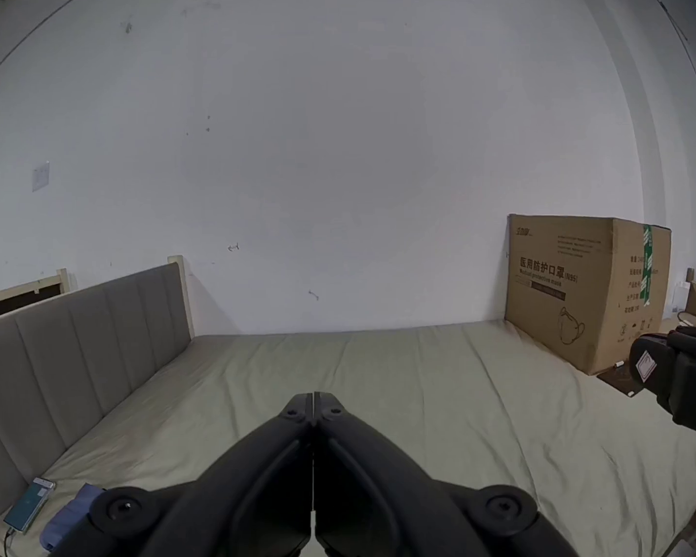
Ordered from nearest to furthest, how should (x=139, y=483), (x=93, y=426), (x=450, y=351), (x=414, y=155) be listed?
(x=139, y=483) → (x=93, y=426) → (x=450, y=351) → (x=414, y=155)

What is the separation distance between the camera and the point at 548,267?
91.9 cm

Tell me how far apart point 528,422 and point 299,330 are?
3.075ft

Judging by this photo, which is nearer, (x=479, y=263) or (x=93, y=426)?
(x=93, y=426)

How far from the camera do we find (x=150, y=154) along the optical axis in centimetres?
98.0

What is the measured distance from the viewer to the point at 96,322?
53.2 centimetres

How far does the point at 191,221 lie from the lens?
106.2 cm

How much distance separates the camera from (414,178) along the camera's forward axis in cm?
109.8

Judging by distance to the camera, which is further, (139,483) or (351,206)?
(351,206)

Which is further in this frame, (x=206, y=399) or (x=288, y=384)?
(x=288, y=384)

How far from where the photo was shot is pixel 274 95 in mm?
984

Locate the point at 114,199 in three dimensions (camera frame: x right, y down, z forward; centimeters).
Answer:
(-113.6, -40.5, 100.1)

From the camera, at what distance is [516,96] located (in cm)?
103.6

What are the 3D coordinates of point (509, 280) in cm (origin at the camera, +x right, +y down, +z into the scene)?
(78.0, 0.6, 120.4)

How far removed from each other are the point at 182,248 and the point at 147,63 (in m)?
1.040

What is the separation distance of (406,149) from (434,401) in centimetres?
94.4

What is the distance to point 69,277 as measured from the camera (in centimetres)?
104.5

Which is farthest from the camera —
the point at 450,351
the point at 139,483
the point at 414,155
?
the point at 414,155

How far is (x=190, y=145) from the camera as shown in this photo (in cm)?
99.5

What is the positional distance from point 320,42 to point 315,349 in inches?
51.97

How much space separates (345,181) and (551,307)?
3.150 feet

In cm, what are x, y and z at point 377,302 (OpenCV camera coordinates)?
(13.0, 10.1, 118.6)

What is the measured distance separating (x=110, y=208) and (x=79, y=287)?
53.5 centimetres
